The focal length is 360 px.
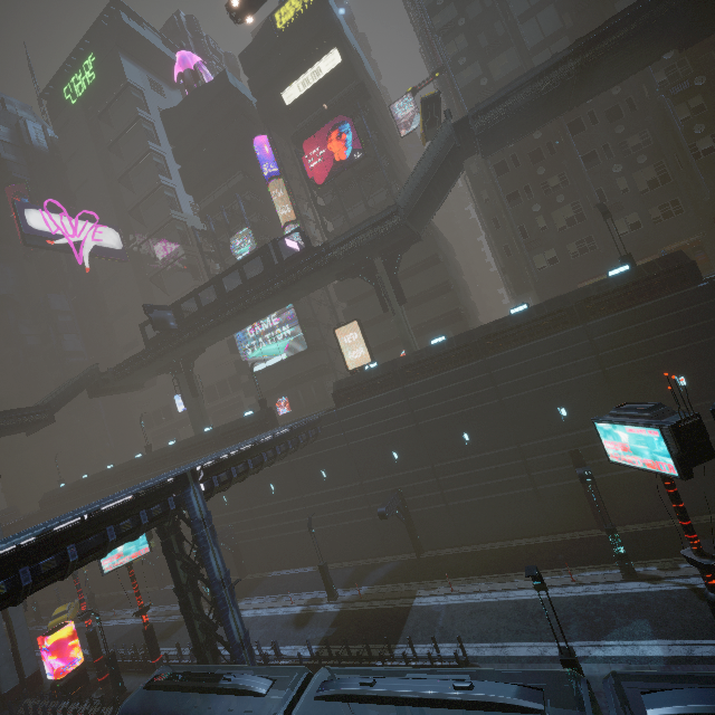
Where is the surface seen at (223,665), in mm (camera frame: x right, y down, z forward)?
(-7714, 17784, 20656)

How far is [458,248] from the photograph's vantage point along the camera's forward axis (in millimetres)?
78875

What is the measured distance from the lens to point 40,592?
50.3 metres

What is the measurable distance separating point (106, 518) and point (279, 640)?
14.7m

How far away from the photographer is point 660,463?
9.81 m

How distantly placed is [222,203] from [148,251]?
21110mm

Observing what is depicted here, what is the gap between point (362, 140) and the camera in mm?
38594

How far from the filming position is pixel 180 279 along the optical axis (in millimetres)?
56469

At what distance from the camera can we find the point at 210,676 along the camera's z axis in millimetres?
12711

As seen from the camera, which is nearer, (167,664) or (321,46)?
(167,664)

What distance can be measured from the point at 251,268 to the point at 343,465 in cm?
2916

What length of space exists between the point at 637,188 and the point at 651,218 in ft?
9.60

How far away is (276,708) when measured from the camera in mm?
16984

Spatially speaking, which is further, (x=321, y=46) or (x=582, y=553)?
(x=321, y=46)

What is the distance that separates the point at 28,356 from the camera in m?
69.7

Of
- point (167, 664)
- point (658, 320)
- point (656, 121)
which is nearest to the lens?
point (658, 320)

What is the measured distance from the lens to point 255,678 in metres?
11.9

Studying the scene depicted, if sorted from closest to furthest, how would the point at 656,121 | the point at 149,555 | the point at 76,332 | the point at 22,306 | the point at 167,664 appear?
the point at 167,664 < the point at 656,121 < the point at 149,555 < the point at 76,332 < the point at 22,306

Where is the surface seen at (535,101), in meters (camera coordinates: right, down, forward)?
(11.30, -16.26, 22.67)

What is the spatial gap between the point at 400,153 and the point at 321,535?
4603 centimetres

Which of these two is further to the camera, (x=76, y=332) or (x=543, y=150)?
(x=76, y=332)

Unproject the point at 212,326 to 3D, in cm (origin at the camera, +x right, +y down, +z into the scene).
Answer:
(-1399, -297, 3456)

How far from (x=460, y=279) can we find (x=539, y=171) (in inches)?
555
